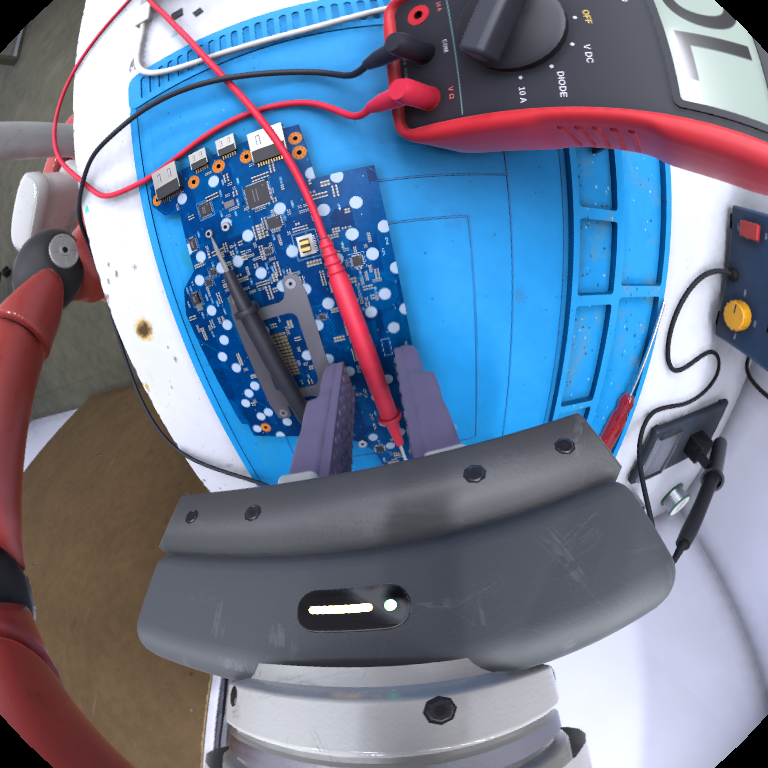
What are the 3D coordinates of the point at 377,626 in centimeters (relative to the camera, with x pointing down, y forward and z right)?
(3.6, 3.6, -0.1)

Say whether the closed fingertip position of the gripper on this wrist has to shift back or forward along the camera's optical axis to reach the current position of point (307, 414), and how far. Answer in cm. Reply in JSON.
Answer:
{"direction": "back", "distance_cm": 3.7}

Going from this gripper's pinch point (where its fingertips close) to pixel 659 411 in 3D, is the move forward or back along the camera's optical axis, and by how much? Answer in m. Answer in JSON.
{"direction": "forward", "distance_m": 0.038}

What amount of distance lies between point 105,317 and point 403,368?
1333 millimetres

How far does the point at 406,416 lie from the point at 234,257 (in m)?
0.105

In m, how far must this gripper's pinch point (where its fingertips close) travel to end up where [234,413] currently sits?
0.092

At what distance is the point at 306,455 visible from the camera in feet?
0.310

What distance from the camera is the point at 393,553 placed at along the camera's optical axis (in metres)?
0.047

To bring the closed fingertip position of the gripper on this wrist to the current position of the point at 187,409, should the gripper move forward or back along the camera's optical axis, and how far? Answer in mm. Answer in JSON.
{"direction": "forward", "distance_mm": 18}

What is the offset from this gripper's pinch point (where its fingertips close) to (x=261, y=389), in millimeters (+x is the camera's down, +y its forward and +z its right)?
(9, 6, -62)

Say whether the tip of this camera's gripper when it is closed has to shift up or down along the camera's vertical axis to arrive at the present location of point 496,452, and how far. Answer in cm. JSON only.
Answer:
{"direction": "down", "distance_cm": 2.1}

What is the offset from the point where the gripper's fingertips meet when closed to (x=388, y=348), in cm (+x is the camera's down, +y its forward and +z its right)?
(-1.1, -0.3, 0.7)

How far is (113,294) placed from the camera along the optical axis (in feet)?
0.414

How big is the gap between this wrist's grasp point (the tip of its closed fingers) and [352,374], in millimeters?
12

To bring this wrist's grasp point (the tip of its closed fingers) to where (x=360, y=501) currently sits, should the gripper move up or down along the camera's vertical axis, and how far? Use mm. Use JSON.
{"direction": "down", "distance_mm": 30}

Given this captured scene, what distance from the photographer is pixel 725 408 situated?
0.634 ft

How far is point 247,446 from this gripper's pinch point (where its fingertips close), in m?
0.103

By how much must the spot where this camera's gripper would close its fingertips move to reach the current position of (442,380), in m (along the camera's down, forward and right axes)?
(0.004, 0.013, 0.037)

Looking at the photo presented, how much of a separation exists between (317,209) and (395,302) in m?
0.055

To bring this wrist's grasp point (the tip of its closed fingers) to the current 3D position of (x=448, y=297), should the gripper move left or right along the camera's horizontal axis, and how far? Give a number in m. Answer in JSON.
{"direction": "right", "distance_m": 0.036}
